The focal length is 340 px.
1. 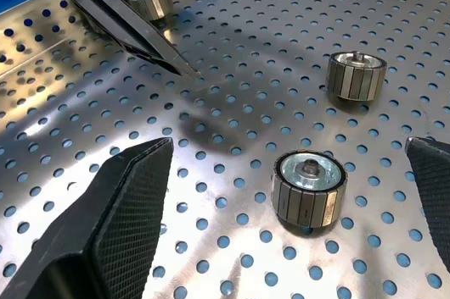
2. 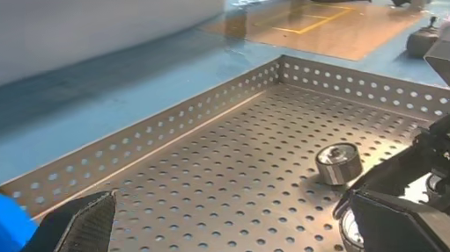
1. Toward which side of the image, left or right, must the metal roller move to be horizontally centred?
left
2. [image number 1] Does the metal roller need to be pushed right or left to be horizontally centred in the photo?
left
